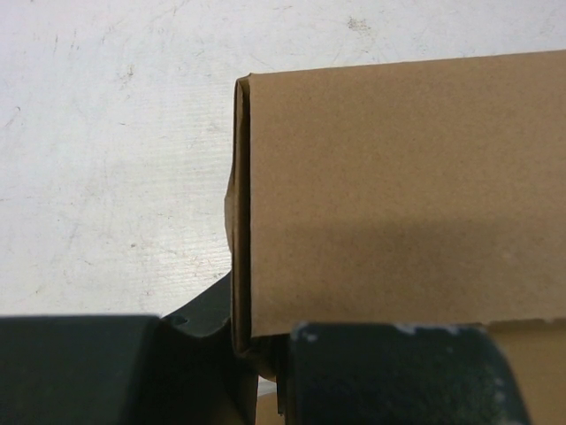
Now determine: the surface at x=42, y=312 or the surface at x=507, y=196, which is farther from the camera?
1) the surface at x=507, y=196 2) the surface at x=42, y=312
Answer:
2) the surface at x=42, y=312
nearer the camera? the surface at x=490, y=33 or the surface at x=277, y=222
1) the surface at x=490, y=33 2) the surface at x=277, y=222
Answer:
2) the surface at x=277, y=222
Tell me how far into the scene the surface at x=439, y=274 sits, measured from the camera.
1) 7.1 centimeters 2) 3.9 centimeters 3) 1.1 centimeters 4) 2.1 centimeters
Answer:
1) 7.1 centimeters
